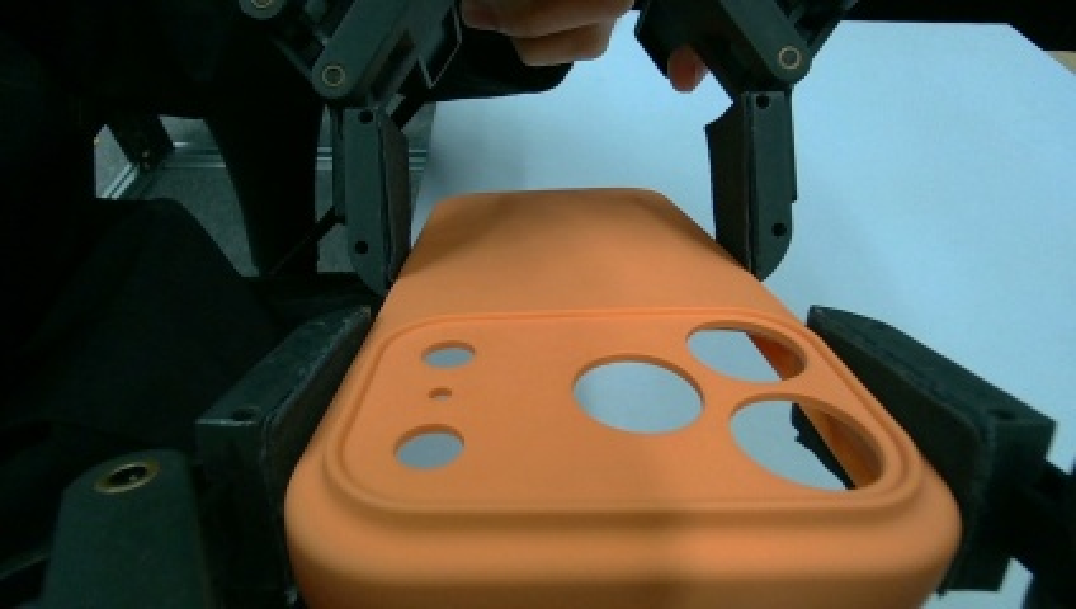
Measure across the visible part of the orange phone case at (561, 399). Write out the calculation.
True size ≈ 6.9 cm
Edge pixels: (336, 399), (871, 399)
Apparent size = 871 - 336 = 535 px
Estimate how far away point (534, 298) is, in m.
0.094
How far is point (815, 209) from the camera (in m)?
0.317
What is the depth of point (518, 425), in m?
0.067
